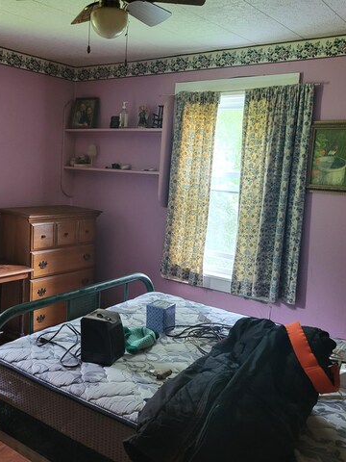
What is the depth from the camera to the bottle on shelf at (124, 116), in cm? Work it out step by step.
Edges: (123, 101), (123, 128)
Real span across the view ≈ 24.9 cm
Apparent span = 128 − 101 = 27 px
Focal length ≈ 450 px
Depth = focal length × real span / apparent span = 450 × 24.9 / 27 = 415.0 cm
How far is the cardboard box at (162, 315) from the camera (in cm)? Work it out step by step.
Edges: (160, 300), (160, 335)
Real span across the view ≈ 19.4 cm
Apparent span = 335 − 300 = 35 px
Depth = focal length × real span / apparent span = 450 × 19.4 / 35 = 249.4 cm
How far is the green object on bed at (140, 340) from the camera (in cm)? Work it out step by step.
Edges: (124, 338), (157, 338)
Real span across the view ≈ 17.2 cm
Apparent span = 157 − 124 = 33 px
Depth = focal length × real span / apparent span = 450 × 17.2 / 33 = 234.5 cm
